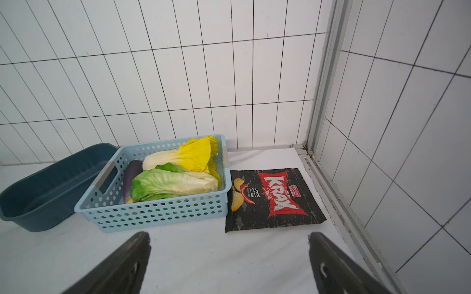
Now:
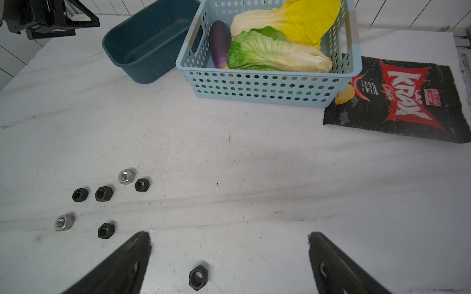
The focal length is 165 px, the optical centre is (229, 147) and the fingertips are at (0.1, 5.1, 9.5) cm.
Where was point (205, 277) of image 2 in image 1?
out of view
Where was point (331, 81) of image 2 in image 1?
[215, 197]
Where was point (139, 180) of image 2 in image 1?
out of view
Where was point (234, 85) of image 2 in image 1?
[138, 215]
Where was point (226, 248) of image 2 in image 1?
out of view
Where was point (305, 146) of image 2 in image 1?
[212, 260]
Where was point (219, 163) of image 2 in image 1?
out of view
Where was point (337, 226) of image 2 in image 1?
out of view
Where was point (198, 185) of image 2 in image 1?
out of view
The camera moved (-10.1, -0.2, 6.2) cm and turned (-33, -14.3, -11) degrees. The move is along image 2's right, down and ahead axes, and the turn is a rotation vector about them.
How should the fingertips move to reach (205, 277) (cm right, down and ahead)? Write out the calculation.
Same point in image 1: out of view, so can't triangulate
Depth by eye ≈ 22.5 cm
Right of the camera ≈ -3.3 cm
Down from the camera ≈ 16.6 cm
Offset = (right, down, depth) − fingertips = (-3.3, 16.6, 22.5) − (0.1, 5.1, 9.5) = (-3.4, 11.5, 13.0) cm
Is that point where the fingertips would close? no
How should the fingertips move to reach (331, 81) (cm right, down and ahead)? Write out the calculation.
Same point in image 1: (215, 197)
Lens distortion: small
Corrected for the turn = (215, 197) rotated by (33, 14.3, 11) degrees = (257, 100)
Disparity in x = 257 − 331 = -74 px
Pixels from centre = 257 − 229 = 28 px
Depth = (focal length × move right − pixels from centre × move ahead) ÷ disparity = (165 × (-10.1) − 28 × 6.2) ÷ (-74) = (-1666.5 − 173.6) ÷ (-74) = -1840.1 ÷ (-74) = 24.9 cm
Right of the camera ≈ 15.3 cm
Down from the camera ≈ -9.2 cm
Offset = (right, down, depth) − fingertips = (15.3, -9.2, 24.9) − (0.1, 5.1, 9.5) = (15.2, -14.3, 15.4) cm
Is that point where the fingertips would close? no
